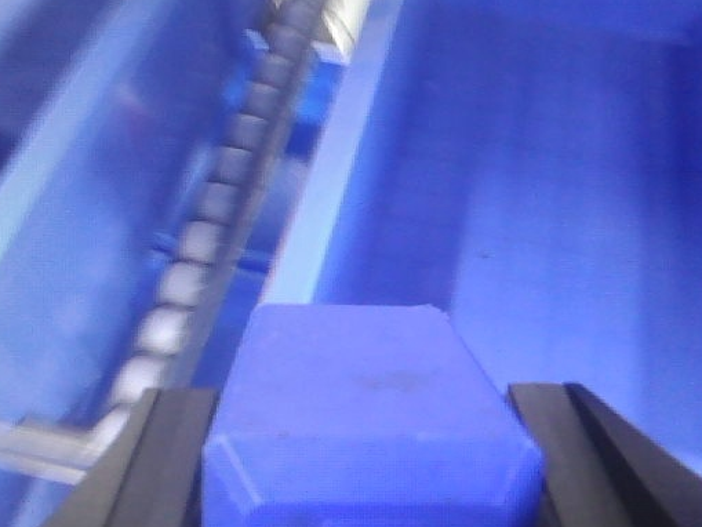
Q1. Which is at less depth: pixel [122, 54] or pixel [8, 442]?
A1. pixel [122, 54]

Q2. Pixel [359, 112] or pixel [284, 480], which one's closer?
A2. pixel [284, 480]

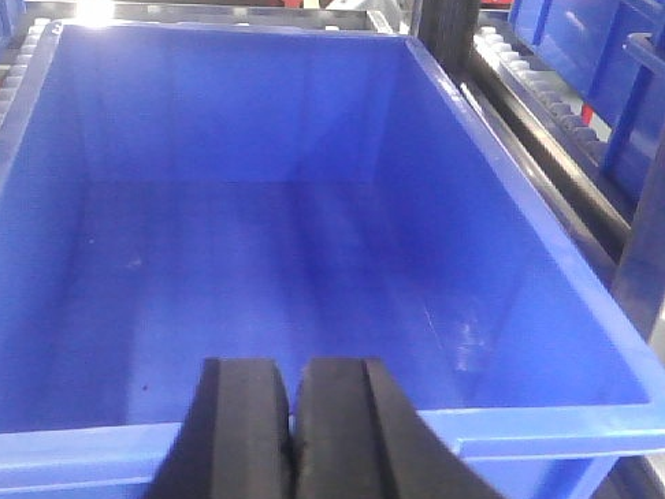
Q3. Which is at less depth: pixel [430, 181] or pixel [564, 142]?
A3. pixel [430, 181]

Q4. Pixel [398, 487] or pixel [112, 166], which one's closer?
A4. pixel [398, 487]

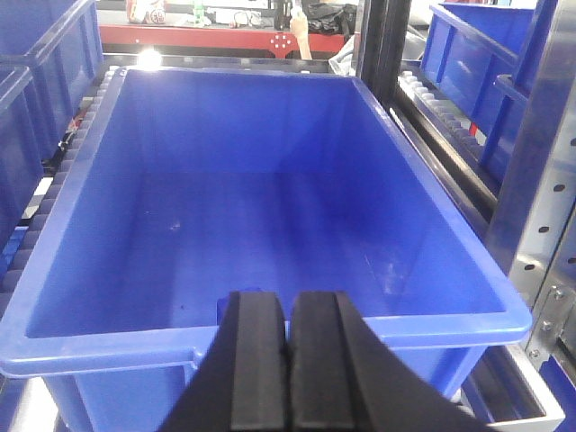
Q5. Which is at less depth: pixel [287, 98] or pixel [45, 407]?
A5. pixel [45, 407]

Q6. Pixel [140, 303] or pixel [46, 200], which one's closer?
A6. pixel [140, 303]

